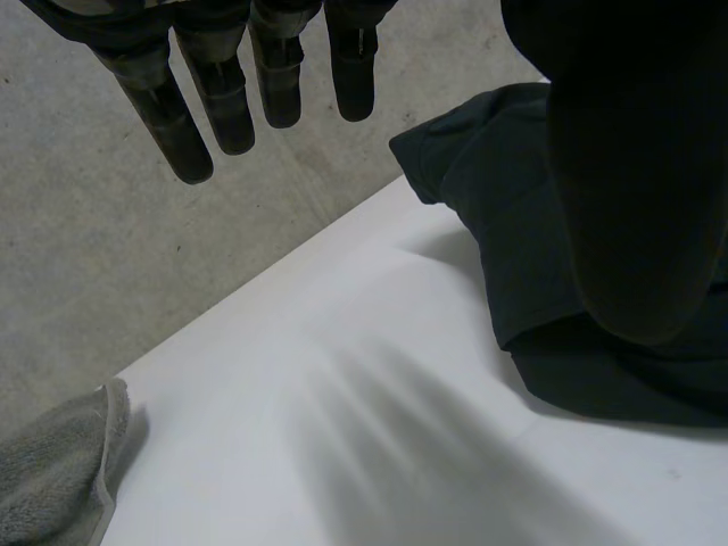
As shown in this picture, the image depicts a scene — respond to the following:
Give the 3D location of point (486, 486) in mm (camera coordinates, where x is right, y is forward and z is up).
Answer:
(55, 201, -95)

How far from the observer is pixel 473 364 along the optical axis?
27.3 centimetres

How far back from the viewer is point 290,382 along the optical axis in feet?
1.20

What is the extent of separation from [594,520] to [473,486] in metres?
0.05

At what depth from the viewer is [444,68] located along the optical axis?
0.75m

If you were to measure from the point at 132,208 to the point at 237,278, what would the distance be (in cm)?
17.4

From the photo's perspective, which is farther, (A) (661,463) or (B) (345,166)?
(B) (345,166)

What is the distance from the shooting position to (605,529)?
163mm

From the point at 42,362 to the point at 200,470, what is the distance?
42.9 centimetres

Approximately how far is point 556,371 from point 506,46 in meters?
0.77

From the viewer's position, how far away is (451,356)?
11.41 inches

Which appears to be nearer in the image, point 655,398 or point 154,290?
point 655,398

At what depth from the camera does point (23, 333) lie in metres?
0.59

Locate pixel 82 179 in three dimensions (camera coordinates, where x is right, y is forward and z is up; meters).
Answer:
(-0.371, 0.582, 0.129)

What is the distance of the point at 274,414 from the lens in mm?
336

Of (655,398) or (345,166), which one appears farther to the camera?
(345,166)

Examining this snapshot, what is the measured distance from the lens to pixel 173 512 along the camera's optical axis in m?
0.30

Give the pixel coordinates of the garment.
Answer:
[499,195]
